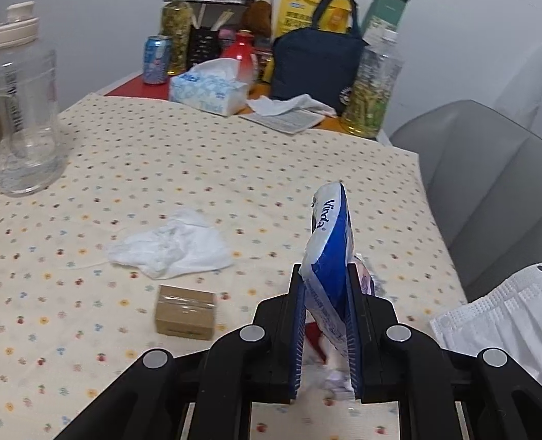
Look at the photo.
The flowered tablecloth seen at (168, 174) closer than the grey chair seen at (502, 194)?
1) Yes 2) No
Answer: 1
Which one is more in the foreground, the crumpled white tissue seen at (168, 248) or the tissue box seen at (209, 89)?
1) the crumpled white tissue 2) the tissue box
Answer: 1
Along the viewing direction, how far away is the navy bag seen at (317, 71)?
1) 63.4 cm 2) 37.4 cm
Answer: 1
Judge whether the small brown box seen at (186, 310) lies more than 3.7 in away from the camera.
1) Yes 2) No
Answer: 1
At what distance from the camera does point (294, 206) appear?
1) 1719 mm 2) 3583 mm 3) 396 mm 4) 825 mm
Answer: 3
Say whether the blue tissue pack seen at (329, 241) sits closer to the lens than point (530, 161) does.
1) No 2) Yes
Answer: 2
